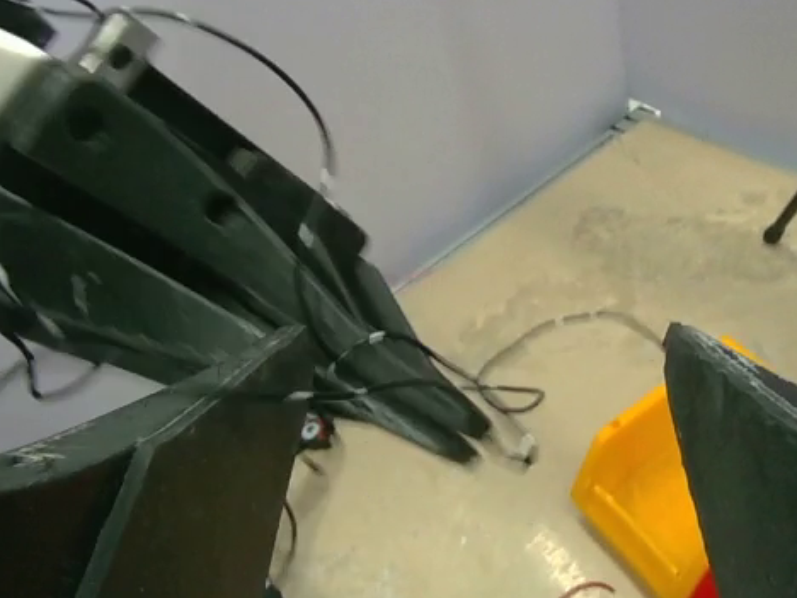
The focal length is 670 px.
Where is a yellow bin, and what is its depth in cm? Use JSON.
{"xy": [630, 489], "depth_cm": 56.1}
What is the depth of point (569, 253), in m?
0.785
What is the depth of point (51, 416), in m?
0.659
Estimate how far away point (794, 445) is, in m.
0.085
